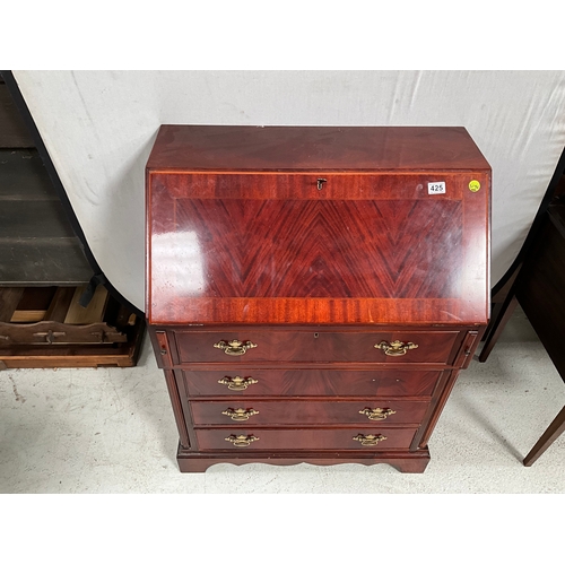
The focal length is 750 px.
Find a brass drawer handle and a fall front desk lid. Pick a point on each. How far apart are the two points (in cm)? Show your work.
Brass drawer handle: pixel (234, 346), depth ~ 173.7 cm
Fall front desk lid: pixel (316, 227), depth ~ 168.6 cm
Difference across the image ~ 33.0 cm
Depth difference = 173.7 - 168.6 = 5.1 cm
Total distance = sqrt(difference across the image**2 + depth difference**2) = sqrt(33.0**2 + 5.1**2) = 33.4 cm
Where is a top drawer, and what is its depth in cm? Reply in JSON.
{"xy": [314, 347], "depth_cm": 175.0}
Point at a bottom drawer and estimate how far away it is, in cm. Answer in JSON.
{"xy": [304, 439], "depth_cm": 204.8}
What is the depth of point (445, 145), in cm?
179.2
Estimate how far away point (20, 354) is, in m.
2.354
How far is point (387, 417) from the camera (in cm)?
196.5
